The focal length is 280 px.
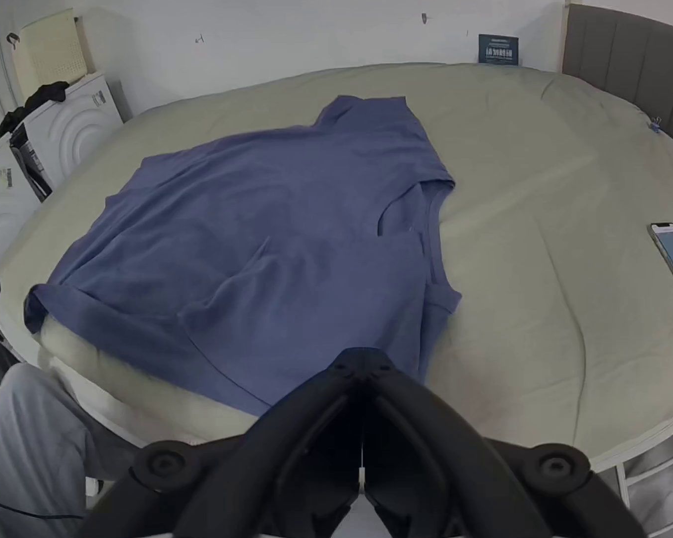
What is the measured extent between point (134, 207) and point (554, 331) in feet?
1.930

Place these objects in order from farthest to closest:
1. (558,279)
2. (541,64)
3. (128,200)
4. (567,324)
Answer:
1. (541,64)
2. (128,200)
3. (558,279)
4. (567,324)

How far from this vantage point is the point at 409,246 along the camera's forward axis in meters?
0.268

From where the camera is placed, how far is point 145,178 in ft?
1.592

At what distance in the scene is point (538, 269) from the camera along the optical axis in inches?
9.02

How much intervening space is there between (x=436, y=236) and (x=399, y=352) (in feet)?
0.442

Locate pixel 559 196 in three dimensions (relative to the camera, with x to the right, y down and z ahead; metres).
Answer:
(0.286, -0.085, 0.276)

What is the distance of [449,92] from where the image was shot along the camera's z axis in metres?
0.535

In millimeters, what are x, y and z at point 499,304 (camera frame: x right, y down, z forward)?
(142, 35, 220)

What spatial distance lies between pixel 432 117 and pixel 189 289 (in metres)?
0.489

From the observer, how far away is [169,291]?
0.914 ft

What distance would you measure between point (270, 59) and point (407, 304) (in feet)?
3.909

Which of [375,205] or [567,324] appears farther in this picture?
[375,205]

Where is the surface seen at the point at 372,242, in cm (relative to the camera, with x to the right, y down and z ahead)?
(3.6, -2.7, 28.3)

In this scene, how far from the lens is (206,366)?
0.736 feet

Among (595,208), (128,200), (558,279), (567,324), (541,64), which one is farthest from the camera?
(541,64)

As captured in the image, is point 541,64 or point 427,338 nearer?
point 427,338

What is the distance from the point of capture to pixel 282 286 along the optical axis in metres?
0.263

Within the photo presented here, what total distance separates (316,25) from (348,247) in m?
1.050

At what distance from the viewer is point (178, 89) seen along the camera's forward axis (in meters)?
1.073

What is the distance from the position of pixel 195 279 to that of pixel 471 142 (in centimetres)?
43.5

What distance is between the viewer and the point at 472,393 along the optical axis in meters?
0.184

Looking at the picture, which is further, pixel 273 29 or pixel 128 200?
pixel 273 29
